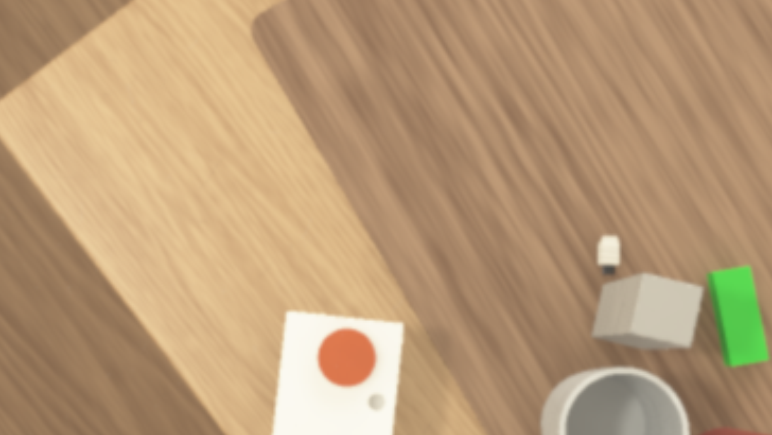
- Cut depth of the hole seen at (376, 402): 0.7cm
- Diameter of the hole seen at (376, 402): 1.1cm
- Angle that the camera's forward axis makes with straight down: 8 deg
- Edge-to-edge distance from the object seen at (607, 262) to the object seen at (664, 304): 0.7cm
